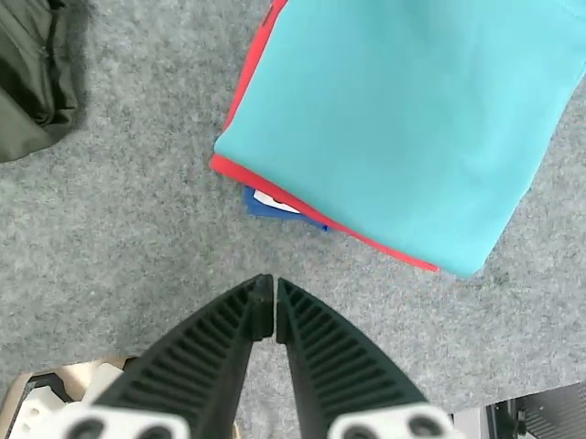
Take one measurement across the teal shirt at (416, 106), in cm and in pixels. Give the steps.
Physical size: about 15.2 cm
Endpoints: (249, 52), (546, 148)
Size in pixels = sqrt((546 - 249)^2 + (148 - 52)^2) = 312 px
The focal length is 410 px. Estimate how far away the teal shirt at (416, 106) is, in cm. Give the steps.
Distance = focal length * physical size / size in pixels = 410 * 15.2 / 312 = 20.0 cm
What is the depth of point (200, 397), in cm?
8.4
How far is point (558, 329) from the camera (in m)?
0.33
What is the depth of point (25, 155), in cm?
23.0
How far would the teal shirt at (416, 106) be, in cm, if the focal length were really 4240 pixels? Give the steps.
Distance = focal length * physical size / size in pixels = 4240 * 15.2 / 312 = 206.6 cm
